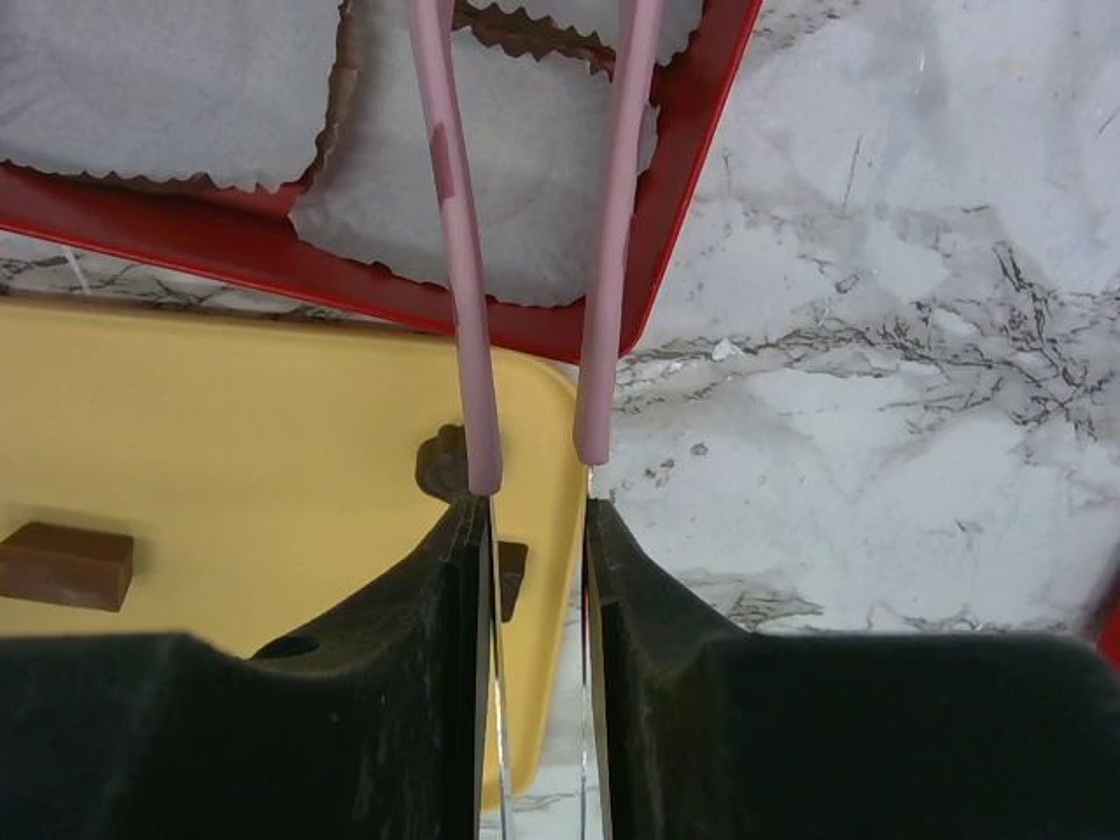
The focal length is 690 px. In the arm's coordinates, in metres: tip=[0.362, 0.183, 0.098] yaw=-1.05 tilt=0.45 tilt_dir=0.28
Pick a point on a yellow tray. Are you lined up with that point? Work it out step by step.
Yellow tray: pixel (251, 447)
Where the gripper would land: (520, 384)
Offset right in the picture ≈ -0.088 m
Offset up in the picture ≈ -0.016 m
Picture right, in the arm's axes = (cos(yaw), sin(yaw)) = (cos(-1.05), sin(-1.05)) = (0.498, -0.867)
Picture up, in the arm's axes = (-sin(yaw), cos(yaw)) = (0.867, 0.498)
Move = offset right · picture right + offset up · picture up = -0.088 · (0.498, -0.867) + (-0.016) · (0.867, 0.498) = (-0.058, 0.068) m
Target = tip + move = (0.362, 0.183) + (-0.058, 0.068) = (0.304, 0.251) m
Length of the move = √((-0.058)² + 0.068²) = 0.089 m
Lined up (within 0.02 m)? 0.089 ≥ 0.02, so no
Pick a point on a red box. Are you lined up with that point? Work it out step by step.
Red box: pixel (231, 237)
Where the gripper would land: (520, 384)
Offset right in the picture ≈ -0.068 m
Offset up in the picture ≈ 0.055 m
Picture right, in the arm's axes = (cos(yaw), sin(yaw)) = (cos(-1.05), sin(-1.05)) = (0.498, -0.867)
Picture up, in the arm's axes = (-sin(yaw), cos(yaw)) = (0.867, 0.498)
Move = offset right · picture right + offset up · picture up = -0.068 · (0.498, -0.867) + 0.055 · (0.867, 0.498) = (0.014, 0.086) m
Target = tip + move = (0.362, 0.183) + (0.014, 0.086) = (0.376, 0.269) m
Length of the move = √(0.014² + 0.086²) = 0.087 m
Lined up (within 0.02 m)? 0.087 ≥ 0.02, so no
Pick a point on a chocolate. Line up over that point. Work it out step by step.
Chocolate: pixel (53, 564)
Where the gripper would land: (520, 384)
Offset right in the picture ≈ -0.150 m
Offset up in the picture ≈ -0.046 m
Picture right, in the arm's axes = (cos(yaw), sin(yaw)) = (cos(-1.05), sin(-1.05)) = (0.498, -0.867)
Picture up, in the arm's axes = (-sin(yaw), cos(yaw)) = (0.867, 0.498)
Move = offset right · picture right + offset up · picture up = -0.150 · (0.498, -0.867) + (-0.046) · (0.867, 0.498) = (-0.115, 0.107) m
Target = tip + move = (0.362, 0.183) + (-0.115, 0.107) = (0.247, 0.290) m
Length of the move = √((-0.115)² + 0.107²) = 0.157 m
Lined up before the move (within 0.02 m)? 0.157 ≥ 0.02, so no
